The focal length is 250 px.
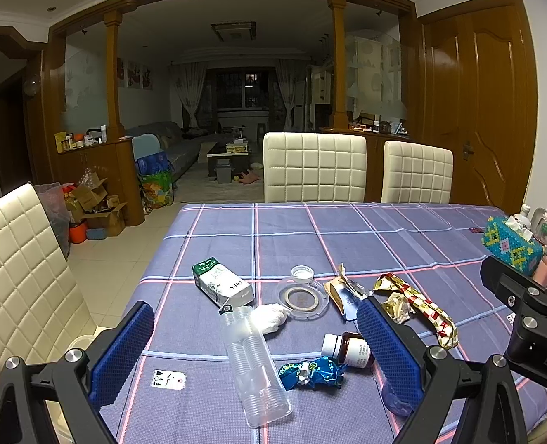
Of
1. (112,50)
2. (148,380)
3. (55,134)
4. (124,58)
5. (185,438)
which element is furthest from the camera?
(124,58)

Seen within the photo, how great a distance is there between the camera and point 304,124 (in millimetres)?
5334

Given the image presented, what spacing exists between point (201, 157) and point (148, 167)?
2.152 metres

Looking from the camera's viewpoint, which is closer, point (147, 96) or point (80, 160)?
point (80, 160)

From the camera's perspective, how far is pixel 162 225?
2.300 metres

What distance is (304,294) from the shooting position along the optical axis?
416mm

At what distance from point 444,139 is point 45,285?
8.189 feet

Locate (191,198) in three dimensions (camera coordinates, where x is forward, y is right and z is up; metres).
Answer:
(2.925, -0.974, 0.281)

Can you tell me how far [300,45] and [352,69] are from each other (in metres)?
3.007

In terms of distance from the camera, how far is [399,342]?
77 mm

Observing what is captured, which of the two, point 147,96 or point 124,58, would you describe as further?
point 147,96

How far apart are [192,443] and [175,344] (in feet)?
0.495

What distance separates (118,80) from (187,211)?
3.754 metres

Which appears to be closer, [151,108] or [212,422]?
[212,422]

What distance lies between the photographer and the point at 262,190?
10.541ft

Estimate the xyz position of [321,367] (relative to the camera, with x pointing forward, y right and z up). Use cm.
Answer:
(25.8, 5.9, -16.8)

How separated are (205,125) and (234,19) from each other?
9.446ft

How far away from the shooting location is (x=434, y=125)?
1.772 m

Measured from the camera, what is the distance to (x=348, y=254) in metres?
0.532

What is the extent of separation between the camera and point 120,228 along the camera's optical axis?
2128mm

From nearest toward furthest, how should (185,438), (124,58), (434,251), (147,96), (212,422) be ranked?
(185,438)
(212,422)
(434,251)
(124,58)
(147,96)

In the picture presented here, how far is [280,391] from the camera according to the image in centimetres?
23.1

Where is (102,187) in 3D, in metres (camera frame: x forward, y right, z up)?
(1.996, -1.607, 0.339)
